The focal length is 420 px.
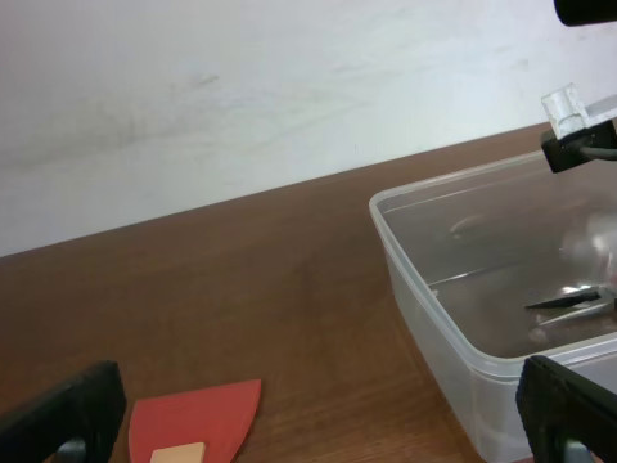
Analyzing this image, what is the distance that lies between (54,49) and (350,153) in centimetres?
39.8

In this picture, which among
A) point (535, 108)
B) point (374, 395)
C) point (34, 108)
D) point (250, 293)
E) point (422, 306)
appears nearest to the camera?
point (422, 306)

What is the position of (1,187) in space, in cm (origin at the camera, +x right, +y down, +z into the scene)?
(-41.1, -6.0, 57.1)

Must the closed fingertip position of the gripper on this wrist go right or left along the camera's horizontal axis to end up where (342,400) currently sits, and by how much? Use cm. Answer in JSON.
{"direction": "right", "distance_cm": 2.1}

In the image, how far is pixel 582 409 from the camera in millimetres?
71

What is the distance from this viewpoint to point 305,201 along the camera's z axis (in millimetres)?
570

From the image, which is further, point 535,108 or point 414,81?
point 535,108

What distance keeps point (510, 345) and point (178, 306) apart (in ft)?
1.007

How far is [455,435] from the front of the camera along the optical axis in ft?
0.819

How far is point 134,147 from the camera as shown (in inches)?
22.54

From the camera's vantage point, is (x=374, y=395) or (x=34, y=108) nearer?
(x=374, y=395)

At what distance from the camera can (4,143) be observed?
0.547 meters

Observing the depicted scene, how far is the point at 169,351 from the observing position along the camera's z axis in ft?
1.212

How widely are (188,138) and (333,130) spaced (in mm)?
203

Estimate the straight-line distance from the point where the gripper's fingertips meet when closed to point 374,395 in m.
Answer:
0.212

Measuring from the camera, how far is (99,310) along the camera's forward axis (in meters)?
0.448

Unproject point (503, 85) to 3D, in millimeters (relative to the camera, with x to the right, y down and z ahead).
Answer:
(290, -217, 608)

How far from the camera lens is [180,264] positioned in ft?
1.624

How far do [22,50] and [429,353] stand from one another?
56.5 cm

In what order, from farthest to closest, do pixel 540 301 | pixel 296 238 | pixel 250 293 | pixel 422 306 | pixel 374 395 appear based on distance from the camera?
pixel 296 238 > pixel 250 293 > pixel 540 301 > pixel 374 395 > pixel 422 306

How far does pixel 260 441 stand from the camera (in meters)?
0.275

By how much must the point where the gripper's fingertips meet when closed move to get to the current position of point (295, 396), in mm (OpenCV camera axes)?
(-12, 85, 205)

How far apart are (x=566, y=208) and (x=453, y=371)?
0.710 feet

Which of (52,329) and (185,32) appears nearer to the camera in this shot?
(52,329)

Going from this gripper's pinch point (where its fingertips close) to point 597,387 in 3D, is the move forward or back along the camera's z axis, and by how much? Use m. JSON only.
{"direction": "back", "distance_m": 0.023}

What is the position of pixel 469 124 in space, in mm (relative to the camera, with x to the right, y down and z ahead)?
(247, -164, 626)

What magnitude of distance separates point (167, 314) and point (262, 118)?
0.299m
